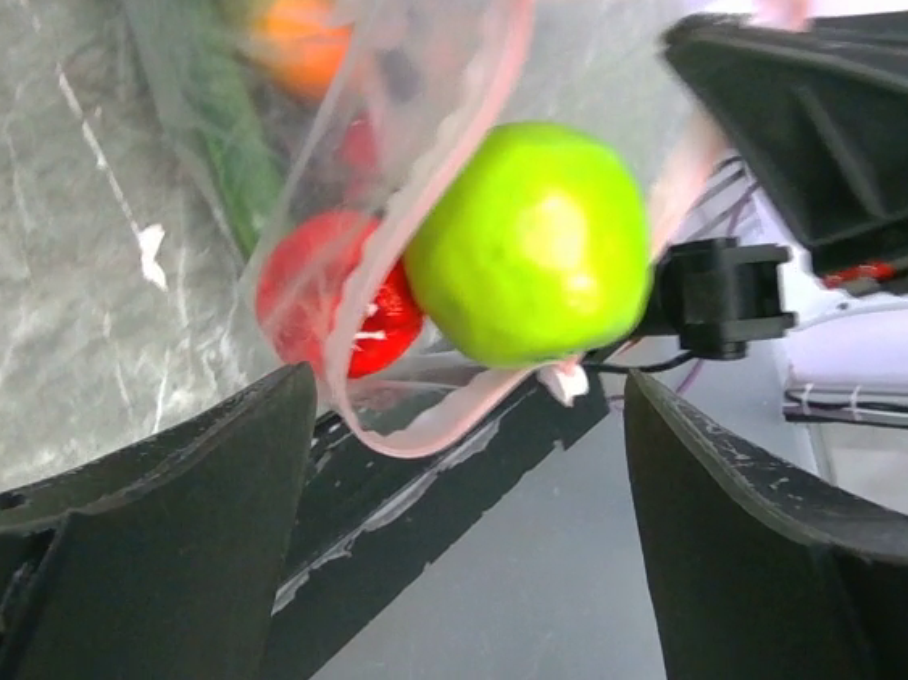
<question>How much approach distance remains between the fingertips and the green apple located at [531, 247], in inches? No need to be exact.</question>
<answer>2</answer>
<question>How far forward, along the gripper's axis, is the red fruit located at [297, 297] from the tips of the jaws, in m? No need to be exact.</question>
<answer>0.06</answer>
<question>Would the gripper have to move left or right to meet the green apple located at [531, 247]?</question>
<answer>right</answer>
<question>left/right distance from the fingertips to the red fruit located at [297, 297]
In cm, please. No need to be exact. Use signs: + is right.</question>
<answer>-6</answer>
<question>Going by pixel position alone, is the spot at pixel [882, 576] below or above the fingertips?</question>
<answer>below</answer>
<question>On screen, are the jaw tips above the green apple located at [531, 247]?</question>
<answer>no</answer>
